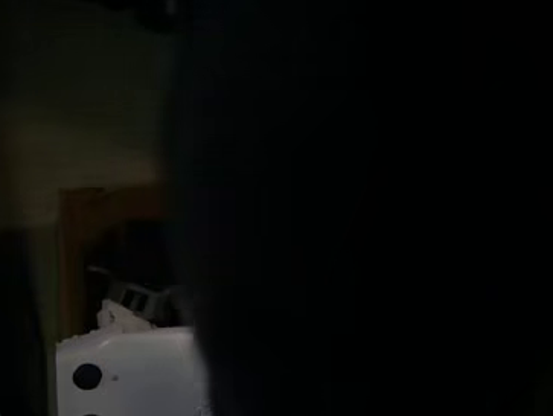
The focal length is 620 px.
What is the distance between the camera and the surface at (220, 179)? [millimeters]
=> 63
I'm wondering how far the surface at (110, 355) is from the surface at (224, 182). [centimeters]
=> 67.6
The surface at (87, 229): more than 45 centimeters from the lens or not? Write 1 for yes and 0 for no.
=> 1
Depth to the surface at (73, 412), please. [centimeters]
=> 63.0
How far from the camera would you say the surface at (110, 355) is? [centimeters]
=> 68.9
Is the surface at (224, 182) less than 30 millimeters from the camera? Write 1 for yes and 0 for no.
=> 0
